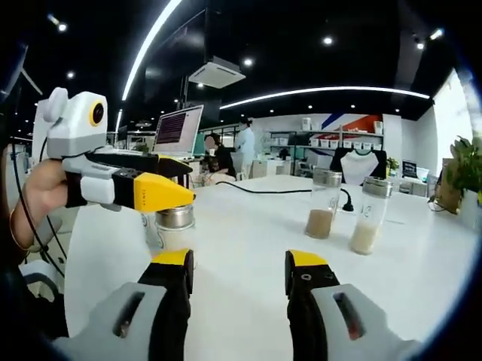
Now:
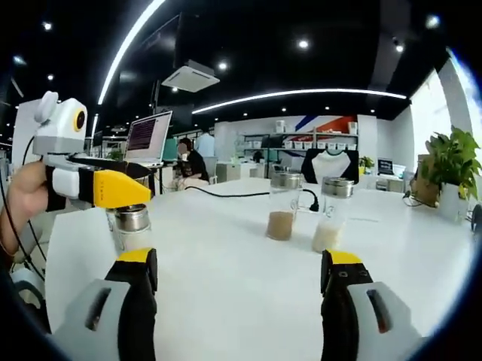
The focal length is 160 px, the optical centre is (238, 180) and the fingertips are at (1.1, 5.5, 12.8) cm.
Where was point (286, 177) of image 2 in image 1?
[328, 175]
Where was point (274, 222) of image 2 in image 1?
[314, 220]
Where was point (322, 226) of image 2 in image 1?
[361, 225]
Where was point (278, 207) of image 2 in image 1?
[318, 206]
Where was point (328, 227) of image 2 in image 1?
[366, 227]
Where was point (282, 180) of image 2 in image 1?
[324, 177]
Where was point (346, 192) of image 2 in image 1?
[386, 192]
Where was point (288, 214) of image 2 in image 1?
[327, 213]
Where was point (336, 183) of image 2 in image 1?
[377, 182]
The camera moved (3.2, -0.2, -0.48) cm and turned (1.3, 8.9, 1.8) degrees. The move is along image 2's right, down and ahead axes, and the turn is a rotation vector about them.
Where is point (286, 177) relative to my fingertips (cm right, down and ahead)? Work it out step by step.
In image 1: (328, 175)
Lens distortion: too large to triangulate
Depth by eye ≈ 25.8 cm
Right of the camera ≈ 8.1 cm
Down from the camera ≈ -0.5 cm
From the fingertips = (right, down, depth) - fingertips = (8.1, -0.5, 25.8) - (1.1, 5.5, 12.8) = (7.0, -6.0, 13.0) cm
If I closed now, would that point be between the fingertips? no
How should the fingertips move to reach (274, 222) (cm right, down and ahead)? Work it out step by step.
In image 1: (314, 220)
Lens distortion: too large to triangulate
Depth by eye ≈ 27.6 cm
Right of the camera ≈ 6.5 cm
Down from the camera ≈ 7.6 cm
From the fingertips = (right, down, depth) - fingertips = (6.5, 7.6, 27.6) - (1.1, 5.5, 12.8) = (5.4, 2.1, 14.8) cm
If I closed now, would that point be between the fingertips? no
